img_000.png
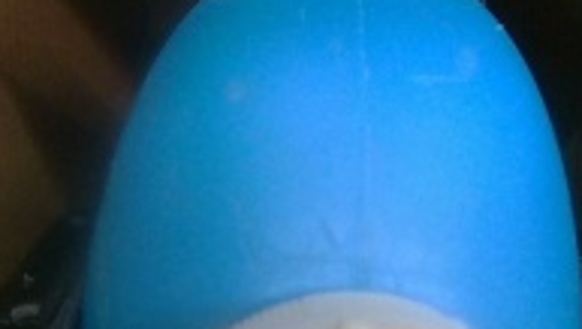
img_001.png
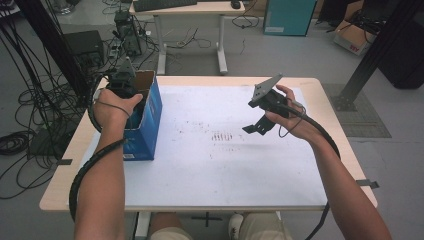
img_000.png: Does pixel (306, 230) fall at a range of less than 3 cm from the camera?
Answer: No.
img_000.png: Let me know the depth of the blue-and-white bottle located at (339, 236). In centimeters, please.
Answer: About 6.8 cm.
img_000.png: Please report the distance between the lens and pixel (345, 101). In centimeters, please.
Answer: About 7.1 cm.
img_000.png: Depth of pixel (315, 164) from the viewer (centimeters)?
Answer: About 6.9 cm.
